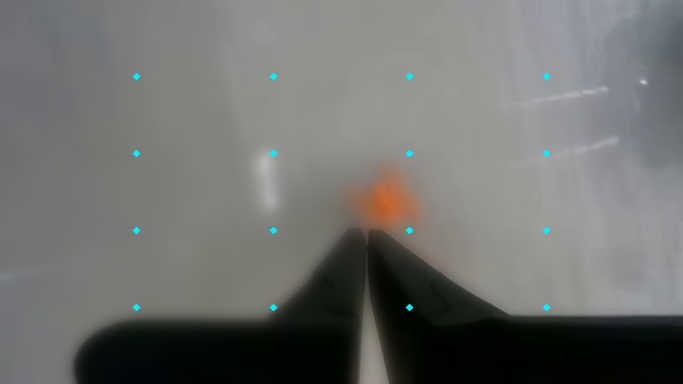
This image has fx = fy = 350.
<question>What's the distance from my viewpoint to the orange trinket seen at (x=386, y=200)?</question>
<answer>around 15.8 centimeters</answer>
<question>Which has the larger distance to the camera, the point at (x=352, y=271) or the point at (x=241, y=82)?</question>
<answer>the point at (x=241, y=82)</answer>
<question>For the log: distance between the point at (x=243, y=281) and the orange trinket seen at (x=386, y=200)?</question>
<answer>around 7.3 centimeters</answer>
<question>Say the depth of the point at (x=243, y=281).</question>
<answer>around 15.3 centimeters</answer>
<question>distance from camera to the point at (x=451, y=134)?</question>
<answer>around 16.1 centimeters</answer>
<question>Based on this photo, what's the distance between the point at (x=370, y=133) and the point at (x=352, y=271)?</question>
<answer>around 9.4 centimeters</answer>
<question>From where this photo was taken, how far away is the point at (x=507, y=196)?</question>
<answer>around 16.2 centimeters</answer>
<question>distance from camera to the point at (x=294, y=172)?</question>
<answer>around 15.6 centimeters</answer>
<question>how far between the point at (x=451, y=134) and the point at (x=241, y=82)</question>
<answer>around 9.9 centimeters</answer>
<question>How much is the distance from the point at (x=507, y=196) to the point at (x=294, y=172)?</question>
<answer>around 9.9 centimeters</answer>
